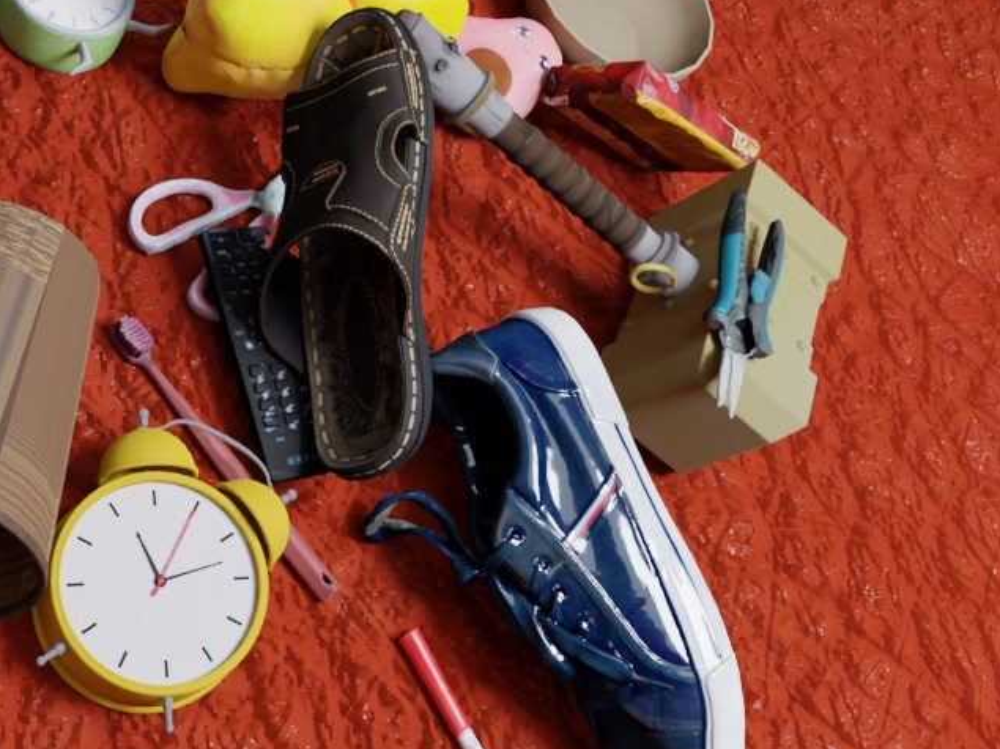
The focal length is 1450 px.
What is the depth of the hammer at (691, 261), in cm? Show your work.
Opposite edges: (408, 10), (689, 472)
True size across the line of sight ≈ 33.3 cm
Size in the image = √((689 - 408)² + (472 - 10)²) = 541 px
Distance = focal length · true size / size in the image = 1450 · 33.3 / 541 = 89.3 cm
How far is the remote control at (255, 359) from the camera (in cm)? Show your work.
Opposite edges: (224, 228), (300, 477)
True size across the line of sight ≈ 14.8 cm
Size in the image = √((300 - 224)² + (477 - 228)²) = 260 px
Distance = focal length · true size / size in the image = 1450 · 14.8 / 260 = 82.5 cm
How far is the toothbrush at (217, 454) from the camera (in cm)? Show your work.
Opposite edges: (117, 321), (334, 594)
True size across the line of sight ≈ 18.9 cm
Size in the image = √((334 - 117)² + (594 - 321)²) = 349 px
Distance = focal length · true size / size in the image = 1450 · 18.9 / 349 = 78.5 cm
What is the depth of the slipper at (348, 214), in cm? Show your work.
Opposite edges: (354, 11), (348, 479)
True size across the line of sight ≈ 25.5 cm
Size in the image = √((354 - 348)² + (479 - 11)²) = 468 px
Distance = focal length · true size / size in the image = 1450 · 25.5 / 468 = 79.0 cm
